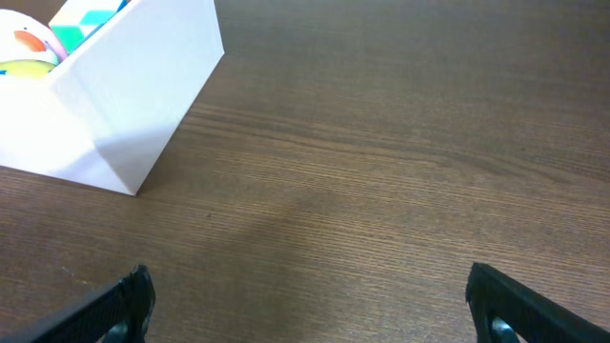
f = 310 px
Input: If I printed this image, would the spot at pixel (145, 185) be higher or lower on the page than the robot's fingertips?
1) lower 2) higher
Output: 2) higher
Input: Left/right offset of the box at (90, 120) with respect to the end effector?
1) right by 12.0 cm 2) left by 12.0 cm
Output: 2) left by 12.0 cm
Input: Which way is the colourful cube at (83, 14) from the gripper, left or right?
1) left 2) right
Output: 1) left
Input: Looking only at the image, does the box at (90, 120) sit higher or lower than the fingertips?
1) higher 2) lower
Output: 1) higher
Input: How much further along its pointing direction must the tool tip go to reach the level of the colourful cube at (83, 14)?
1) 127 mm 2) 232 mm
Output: 2) 232 mm
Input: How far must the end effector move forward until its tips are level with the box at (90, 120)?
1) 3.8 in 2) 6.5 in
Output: 1) 3.8 in
